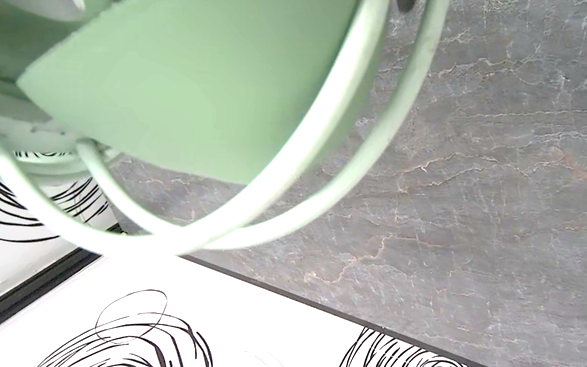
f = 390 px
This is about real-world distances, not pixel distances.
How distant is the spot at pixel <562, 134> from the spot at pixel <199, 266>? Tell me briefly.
~0.710 m
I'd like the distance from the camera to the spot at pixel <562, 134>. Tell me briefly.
I'd say 0.283 m.
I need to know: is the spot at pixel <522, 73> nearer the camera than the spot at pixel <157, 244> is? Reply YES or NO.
NO
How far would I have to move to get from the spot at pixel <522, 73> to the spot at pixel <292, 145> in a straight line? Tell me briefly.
About 0.286 m, straight-line.
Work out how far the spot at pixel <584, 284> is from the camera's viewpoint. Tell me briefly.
The spot at pixel <584, 284> sits about 0.322 m away.
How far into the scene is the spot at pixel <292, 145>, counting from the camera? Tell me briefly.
Close to 0.079 m.
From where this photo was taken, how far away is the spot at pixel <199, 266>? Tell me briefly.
The spot at pixel <199, 266> sits about 0.835 m away.
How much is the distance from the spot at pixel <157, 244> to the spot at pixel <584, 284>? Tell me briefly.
About 0.397 m apart.
